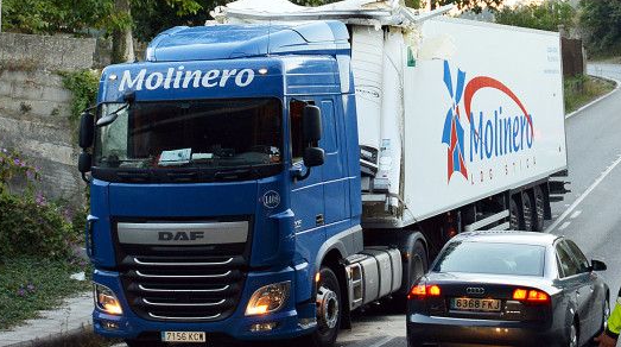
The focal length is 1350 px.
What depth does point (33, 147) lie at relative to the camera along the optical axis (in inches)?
922

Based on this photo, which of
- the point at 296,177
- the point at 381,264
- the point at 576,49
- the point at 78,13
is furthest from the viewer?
the point at 576,49

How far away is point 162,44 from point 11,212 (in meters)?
6.42

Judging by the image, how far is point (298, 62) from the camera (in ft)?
50.4

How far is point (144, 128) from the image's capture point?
14994 millimetres

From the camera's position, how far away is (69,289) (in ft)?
64.6

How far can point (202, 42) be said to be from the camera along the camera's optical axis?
15.9m

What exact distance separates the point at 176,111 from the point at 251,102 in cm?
83

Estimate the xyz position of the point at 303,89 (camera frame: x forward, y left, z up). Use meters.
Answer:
(15.30, 0.08, 0.94)

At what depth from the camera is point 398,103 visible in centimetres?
1835

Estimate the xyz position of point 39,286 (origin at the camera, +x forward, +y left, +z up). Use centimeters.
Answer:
(1952, 387, -163)

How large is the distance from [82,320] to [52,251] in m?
4.81

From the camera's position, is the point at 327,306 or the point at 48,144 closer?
the point at 327,306

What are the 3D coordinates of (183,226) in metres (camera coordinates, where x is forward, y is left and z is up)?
(14.50, 1.35, -0.57)

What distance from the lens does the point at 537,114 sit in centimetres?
2684

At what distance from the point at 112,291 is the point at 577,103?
50120 mm

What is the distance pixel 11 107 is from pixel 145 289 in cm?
968

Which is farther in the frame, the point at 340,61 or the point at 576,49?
the point at 576,49

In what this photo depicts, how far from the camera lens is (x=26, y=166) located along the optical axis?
891 inches

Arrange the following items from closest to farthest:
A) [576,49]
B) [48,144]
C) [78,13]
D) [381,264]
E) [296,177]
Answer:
1. [296,177]
2. [381,264]
3. [48,144]
4. [78,13]
5. [576,49]

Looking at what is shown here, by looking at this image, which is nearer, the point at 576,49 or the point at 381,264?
the point at 381,264

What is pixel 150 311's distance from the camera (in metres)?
14.8

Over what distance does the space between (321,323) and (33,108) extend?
388 inches
